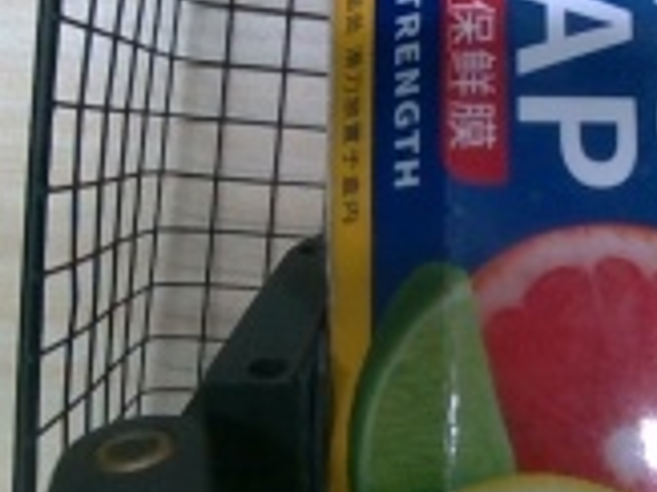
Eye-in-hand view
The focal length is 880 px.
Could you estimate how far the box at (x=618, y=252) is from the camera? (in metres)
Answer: 0.072
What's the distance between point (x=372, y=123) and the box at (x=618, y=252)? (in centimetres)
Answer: 2.5
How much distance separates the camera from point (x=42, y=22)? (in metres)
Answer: 0.141
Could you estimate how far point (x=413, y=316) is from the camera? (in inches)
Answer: 2.9
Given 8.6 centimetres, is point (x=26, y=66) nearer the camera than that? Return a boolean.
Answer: False
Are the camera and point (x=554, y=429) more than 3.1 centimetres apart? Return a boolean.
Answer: True
